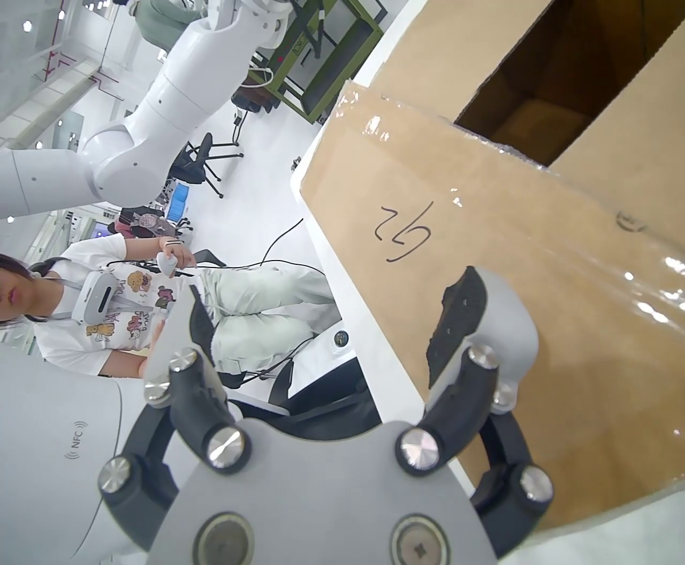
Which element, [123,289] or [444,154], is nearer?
[444,154]

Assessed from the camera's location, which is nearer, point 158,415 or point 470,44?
point 158,415

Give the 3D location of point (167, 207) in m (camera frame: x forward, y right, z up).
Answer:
(3.690, -2.432, 0.956)

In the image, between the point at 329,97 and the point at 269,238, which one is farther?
the point at 269,238

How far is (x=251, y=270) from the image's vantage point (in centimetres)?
90.6

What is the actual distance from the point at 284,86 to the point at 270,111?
3.331 ft

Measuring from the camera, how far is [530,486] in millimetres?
56

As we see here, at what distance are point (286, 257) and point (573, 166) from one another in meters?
1.666

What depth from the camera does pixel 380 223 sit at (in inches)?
7.34

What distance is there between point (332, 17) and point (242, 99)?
4.985ft

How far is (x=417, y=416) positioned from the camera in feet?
0.973

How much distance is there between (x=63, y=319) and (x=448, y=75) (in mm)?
952

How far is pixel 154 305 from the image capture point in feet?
2.530

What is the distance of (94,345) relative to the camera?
672 millimetres

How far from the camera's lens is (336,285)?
1.483 ft

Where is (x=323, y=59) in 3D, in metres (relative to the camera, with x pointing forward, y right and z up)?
(1.567, -0.057, 1.365)

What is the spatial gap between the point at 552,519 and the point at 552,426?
0.121 feet

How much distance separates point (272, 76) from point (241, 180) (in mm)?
1398

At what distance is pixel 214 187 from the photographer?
9.577ft

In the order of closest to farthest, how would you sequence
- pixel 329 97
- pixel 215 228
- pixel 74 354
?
pixel 74 354, pixel 329 97, pixel 215 228

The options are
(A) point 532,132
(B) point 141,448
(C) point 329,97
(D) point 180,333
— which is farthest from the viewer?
(C) point 329,97

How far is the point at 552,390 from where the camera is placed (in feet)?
0.305

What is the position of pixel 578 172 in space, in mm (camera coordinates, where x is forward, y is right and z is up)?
(107, 114, 46)
